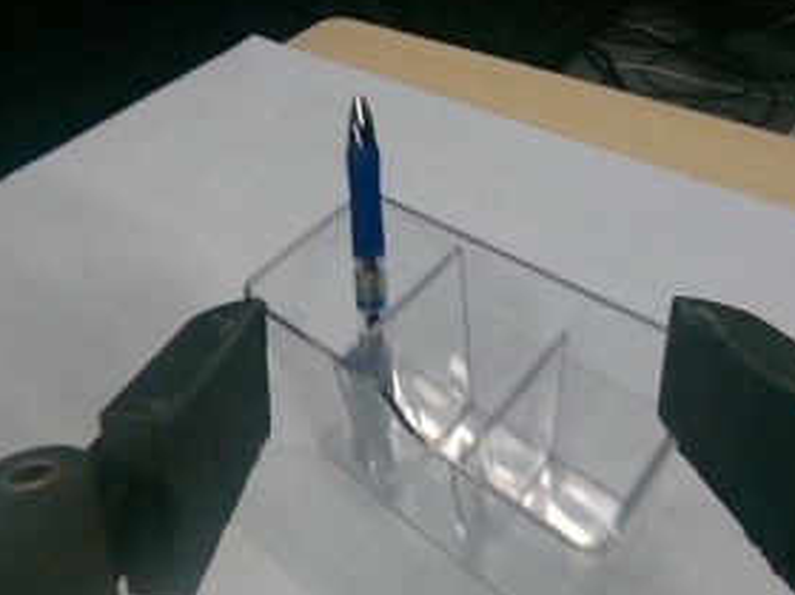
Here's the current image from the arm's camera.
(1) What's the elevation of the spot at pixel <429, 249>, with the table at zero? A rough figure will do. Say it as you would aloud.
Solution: Nine centimetres
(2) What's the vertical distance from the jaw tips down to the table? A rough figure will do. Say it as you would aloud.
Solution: Fifteen centimetres
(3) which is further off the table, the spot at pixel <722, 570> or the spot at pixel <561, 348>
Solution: The spot at pixel <561, 348>
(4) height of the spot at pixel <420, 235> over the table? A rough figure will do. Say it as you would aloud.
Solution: Ten centimetres
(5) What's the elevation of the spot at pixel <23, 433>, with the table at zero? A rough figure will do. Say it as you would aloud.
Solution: Zero centimetres
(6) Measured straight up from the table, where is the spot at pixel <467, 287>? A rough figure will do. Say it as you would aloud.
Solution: Nine centimetres
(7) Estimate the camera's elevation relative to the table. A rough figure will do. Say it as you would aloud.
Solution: Twenty-four centimetres
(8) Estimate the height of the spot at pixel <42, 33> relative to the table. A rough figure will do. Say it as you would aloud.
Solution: Three centimetres
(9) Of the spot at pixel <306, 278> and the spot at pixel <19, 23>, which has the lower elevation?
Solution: The spot at pixel <19, 23>
